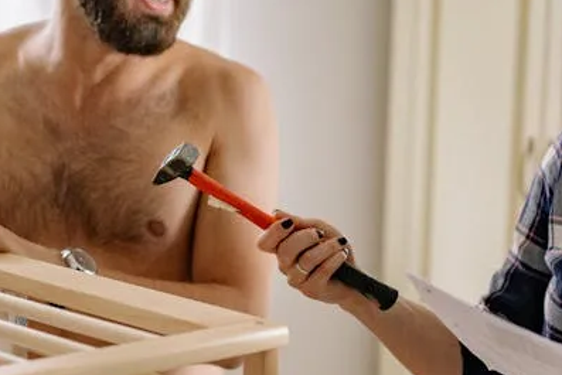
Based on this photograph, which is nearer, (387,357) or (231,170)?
(231,170)

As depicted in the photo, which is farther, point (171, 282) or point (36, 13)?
point (36, 13)

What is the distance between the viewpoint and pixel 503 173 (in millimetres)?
2485

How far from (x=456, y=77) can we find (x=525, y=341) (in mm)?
1564

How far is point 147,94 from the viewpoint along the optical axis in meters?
1.82

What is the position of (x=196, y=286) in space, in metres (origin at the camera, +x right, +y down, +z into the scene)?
(-0.10, 0.12, 1.68)

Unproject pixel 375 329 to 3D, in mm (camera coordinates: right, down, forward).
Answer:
(94, 140, 1406)

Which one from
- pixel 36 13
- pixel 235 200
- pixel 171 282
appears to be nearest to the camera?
pixel 235 200

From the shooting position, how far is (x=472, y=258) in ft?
8.40

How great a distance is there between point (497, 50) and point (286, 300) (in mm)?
630

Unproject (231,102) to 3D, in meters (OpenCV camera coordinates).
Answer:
(-0.06, -0.11, 1.81)

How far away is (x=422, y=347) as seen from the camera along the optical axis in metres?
1.39

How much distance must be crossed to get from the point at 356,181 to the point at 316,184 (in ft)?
0.29

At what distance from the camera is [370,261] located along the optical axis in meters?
2.80

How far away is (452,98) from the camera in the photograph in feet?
8.52

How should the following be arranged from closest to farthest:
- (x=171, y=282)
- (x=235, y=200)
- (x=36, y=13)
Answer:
(x=235, y=200) < (x=171, y=282) < (x=36, y=13)

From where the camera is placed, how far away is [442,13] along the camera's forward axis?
2622 mm

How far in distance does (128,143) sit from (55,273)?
2.02ft

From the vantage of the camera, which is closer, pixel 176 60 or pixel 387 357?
pixel 176 60

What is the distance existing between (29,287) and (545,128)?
1.38 meters

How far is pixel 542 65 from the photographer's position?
239cm

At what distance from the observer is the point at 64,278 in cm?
116

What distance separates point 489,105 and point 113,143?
3.02 ft
